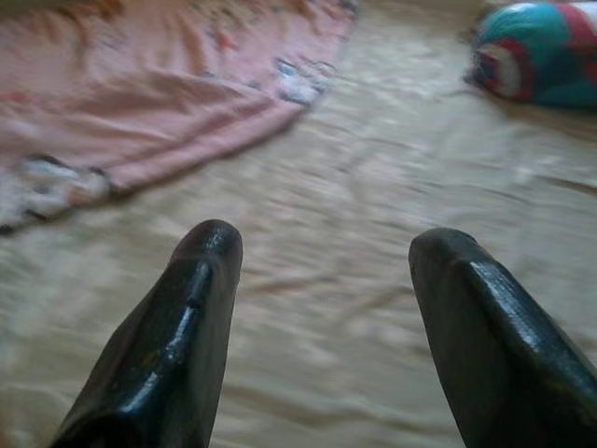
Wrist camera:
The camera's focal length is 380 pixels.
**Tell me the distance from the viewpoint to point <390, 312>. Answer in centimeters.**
About 42.3 centimeters.

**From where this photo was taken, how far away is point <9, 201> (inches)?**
Depth: 17.1 inches.

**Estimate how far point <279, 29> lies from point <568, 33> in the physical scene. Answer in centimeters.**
Close to 61.9 centimeters.

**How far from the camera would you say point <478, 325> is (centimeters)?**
Around 6.5 centimeters.

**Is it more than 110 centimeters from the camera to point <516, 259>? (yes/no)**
No

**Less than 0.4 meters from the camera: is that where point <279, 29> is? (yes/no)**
No

